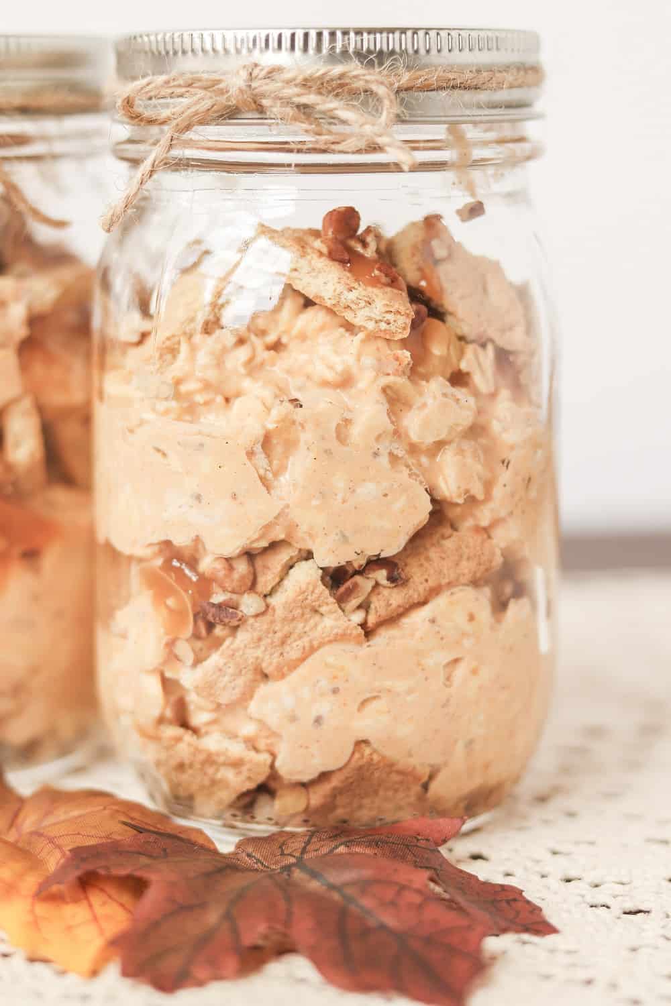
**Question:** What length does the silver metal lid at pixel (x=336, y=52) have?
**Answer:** 6.9 centimetres

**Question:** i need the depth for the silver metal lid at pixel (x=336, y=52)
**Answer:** 31.6 centimetres

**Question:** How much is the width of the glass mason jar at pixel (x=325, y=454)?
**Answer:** 7.6 centimetres

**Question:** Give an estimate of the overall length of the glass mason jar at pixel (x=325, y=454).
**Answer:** 13.2 centimetres

